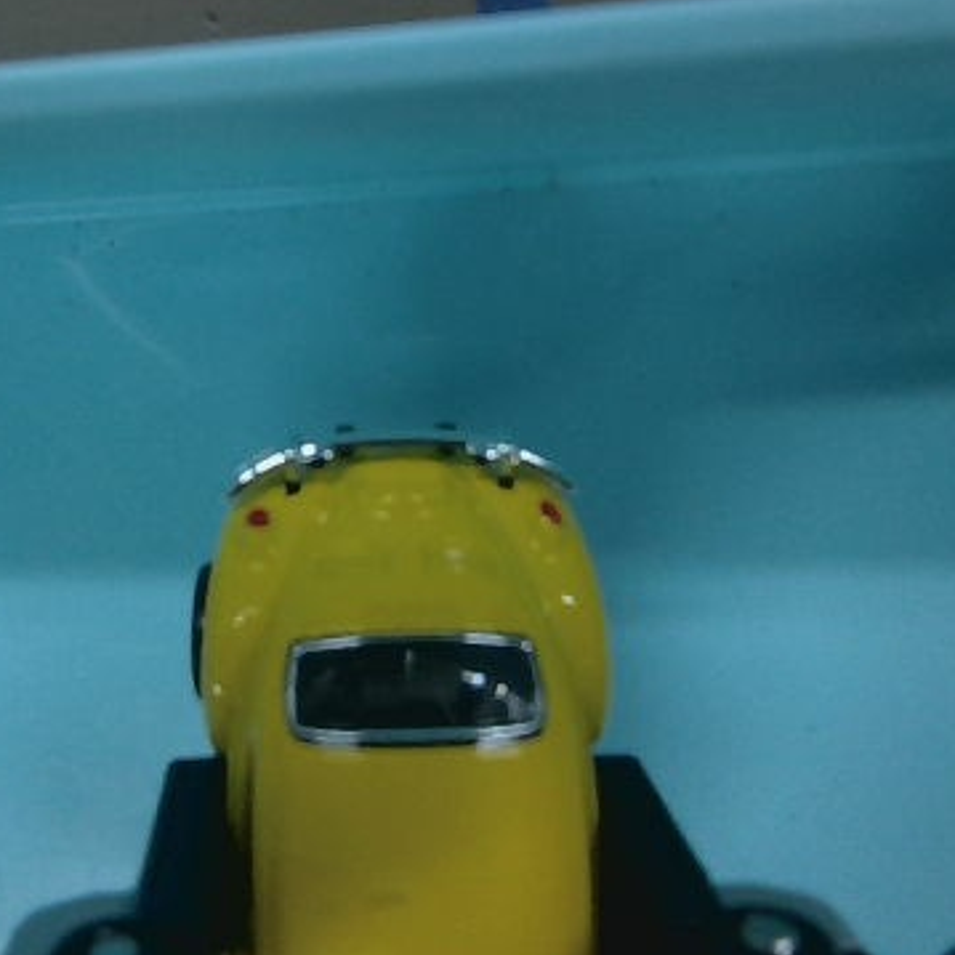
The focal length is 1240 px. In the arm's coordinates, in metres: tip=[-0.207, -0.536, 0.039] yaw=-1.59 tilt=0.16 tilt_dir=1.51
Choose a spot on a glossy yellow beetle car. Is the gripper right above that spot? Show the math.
Glossy yellow beetle car: at (397, 610)
Going straight down, the gripper lands at: (402, 828)
Offset right in the image ≈ 0.001 m
Offset up in the image ≈ 0.035 m
Image right, in the arm's axes = (cos(yaw), sin(yaw)) = (cos(-1.59), sin(-1.59)) = (-0.019, -1.000)
Image up, in the arm's axes = (-sin(yaw), cos(yaw)) = (1.000, -0.019)
Move = offset right × image right + offset up × image up = 0.001 × (-0.019, -1.000) + 0.035 × (1.000, -0.019) = (0.035, -0.002) m
New position = tip + move = (-0.207, -0.536) + (0.035, -0.002) = (-0.172, -0.538) m
Length of the move = √(0.035² + (-0.002)²) = 0.035 m
Lined up (within 0.02 m)? 0.035 ≥ 0.02, so no
